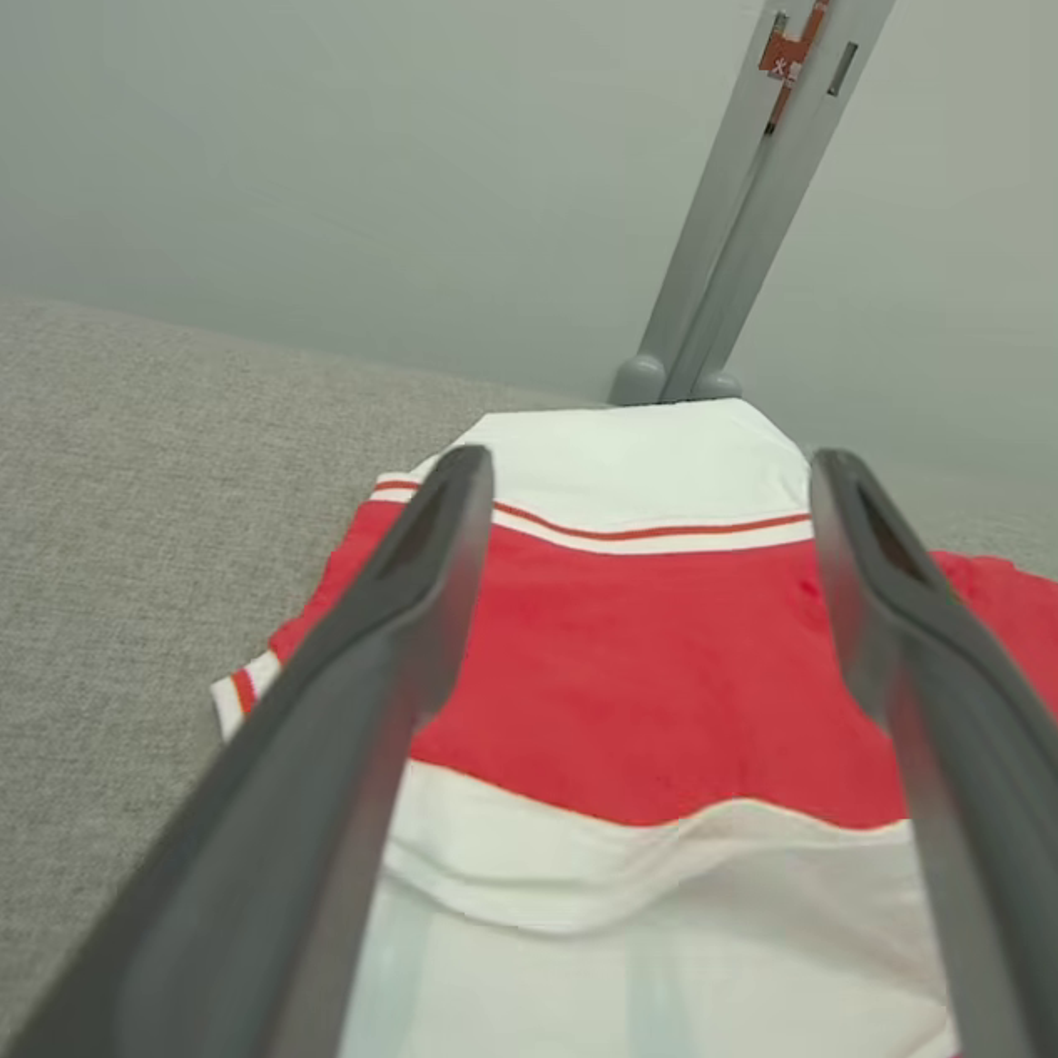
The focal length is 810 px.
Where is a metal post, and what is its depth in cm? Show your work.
Position in the image: (771, 179)
Endpoints: (728, 105), (827, 146)
Apparent size = sqrt((827 - 728)^2 + (146 - 105)^2) = 107 px
Real size ≈ 7.6 cm
Distance from the camera = focal length * real size / apparent size = 810 * 7.6 / 107 = 57.5 cm
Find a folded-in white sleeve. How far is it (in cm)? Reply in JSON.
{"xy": [627, 891], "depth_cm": 17.1}
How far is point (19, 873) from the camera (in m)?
0.141
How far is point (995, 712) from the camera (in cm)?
7.1
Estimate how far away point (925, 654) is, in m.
0.078
